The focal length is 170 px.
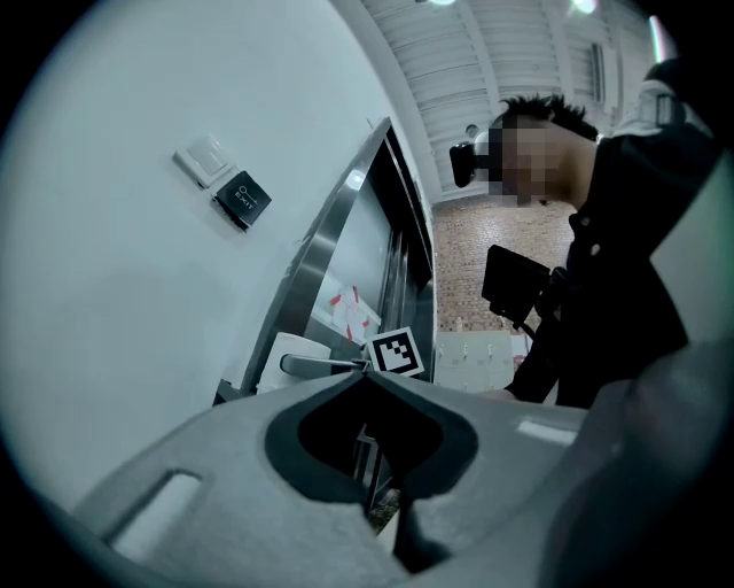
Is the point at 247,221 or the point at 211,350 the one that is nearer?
the point at 211,350

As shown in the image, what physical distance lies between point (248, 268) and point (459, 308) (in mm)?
2801

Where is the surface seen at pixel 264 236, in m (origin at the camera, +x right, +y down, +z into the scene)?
(-0.217, -0.114, 0.318)

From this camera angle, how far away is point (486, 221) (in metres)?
3.30

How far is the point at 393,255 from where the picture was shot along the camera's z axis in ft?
5.01

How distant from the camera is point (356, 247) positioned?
3.353 feet

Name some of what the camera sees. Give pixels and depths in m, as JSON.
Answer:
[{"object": "roll", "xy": [278, 350], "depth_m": 0.239}]

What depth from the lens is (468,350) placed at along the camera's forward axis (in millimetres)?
1802

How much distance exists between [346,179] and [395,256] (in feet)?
3.33

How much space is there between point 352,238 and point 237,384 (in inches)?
35.83

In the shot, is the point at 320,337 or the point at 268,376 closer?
the point at 268,376

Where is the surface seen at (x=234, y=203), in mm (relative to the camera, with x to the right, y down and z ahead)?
(-243, -157, 246)

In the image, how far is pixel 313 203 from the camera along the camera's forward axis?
450 millimetres

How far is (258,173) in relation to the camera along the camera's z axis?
0.29 metres

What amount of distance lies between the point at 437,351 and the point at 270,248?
83.20 inches

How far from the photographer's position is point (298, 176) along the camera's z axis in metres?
0.40

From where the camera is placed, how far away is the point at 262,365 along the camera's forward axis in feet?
0.81

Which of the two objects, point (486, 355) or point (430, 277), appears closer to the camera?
point (486, 355)
